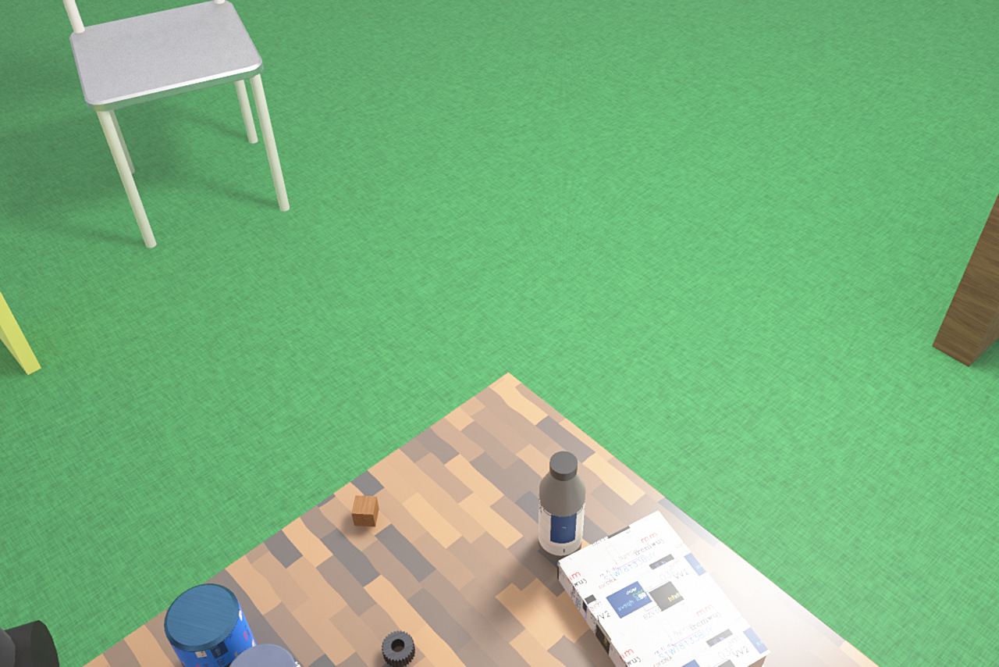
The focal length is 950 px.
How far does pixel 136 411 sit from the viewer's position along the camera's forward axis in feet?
7.225

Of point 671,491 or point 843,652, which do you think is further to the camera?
point 671,491

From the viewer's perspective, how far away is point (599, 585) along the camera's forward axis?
1.042 meters

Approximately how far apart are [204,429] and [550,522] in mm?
1328

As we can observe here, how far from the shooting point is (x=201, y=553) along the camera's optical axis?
1.932 meters

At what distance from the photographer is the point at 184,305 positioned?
245.3 cm

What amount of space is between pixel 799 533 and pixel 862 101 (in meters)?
1.716

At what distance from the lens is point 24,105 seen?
3157 mm

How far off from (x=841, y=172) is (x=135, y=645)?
240.1 centimetres

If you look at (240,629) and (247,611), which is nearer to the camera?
(240,629)

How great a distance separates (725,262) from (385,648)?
1759 mm

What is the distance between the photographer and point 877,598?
6.006 ft

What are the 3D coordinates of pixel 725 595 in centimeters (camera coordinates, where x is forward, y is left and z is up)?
(103.1, -24.6, -28.5)

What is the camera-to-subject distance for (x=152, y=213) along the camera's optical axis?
2.729m

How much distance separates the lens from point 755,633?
3.278 feet

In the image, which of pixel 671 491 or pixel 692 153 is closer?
pixel 671 491

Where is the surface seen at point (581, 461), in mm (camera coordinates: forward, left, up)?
(1205, -105, -162)
